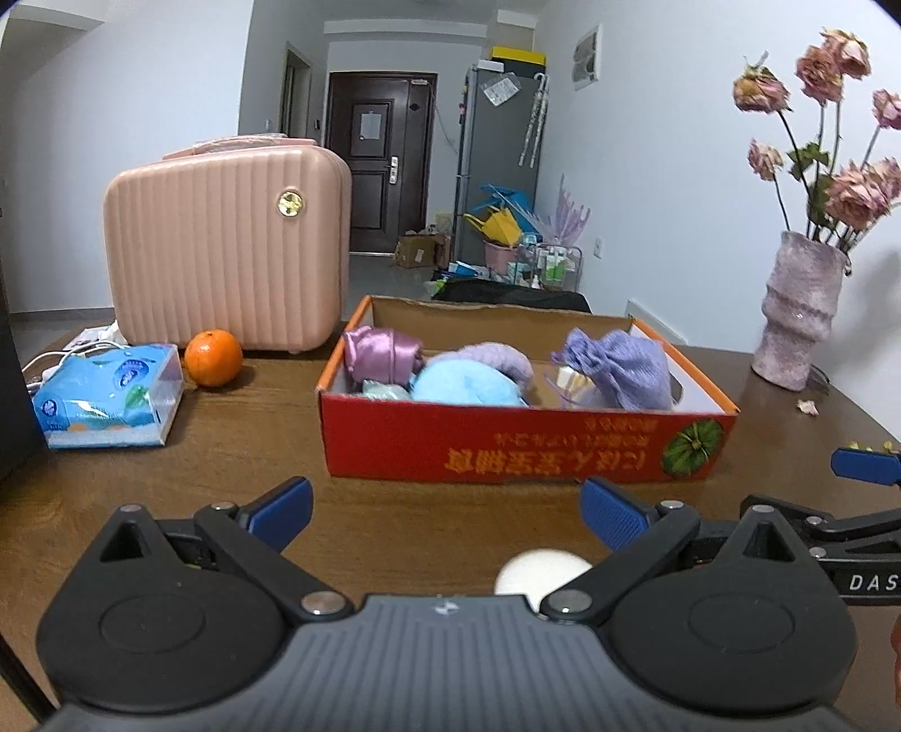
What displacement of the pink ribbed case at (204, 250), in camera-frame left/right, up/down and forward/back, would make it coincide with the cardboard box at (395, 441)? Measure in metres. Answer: right: 0.227 m, down: 0.179 m and back: 0.105 m
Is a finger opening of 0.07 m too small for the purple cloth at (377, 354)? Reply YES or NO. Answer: NO
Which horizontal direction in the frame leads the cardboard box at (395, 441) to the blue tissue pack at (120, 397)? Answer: left
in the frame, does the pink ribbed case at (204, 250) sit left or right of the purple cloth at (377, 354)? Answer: left
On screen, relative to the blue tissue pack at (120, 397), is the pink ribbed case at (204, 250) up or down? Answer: up
